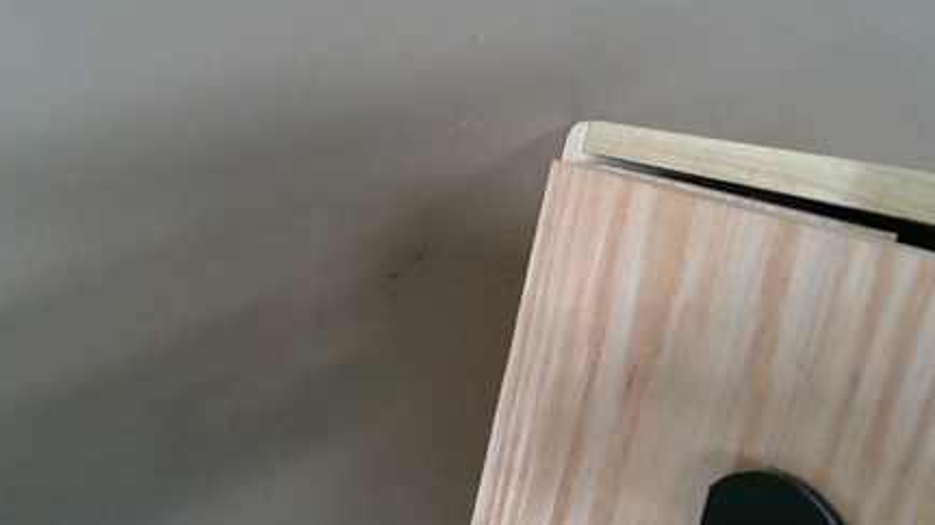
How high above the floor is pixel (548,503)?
16.3 cm.
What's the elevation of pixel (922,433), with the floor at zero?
24.4 cm.
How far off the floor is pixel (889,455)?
24.0 cm.
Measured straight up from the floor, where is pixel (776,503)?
22.6 cm.
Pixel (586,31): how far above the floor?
0.0 cm.
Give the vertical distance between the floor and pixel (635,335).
17.4 cm.
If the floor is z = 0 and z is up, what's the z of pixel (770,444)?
21.7 cm.
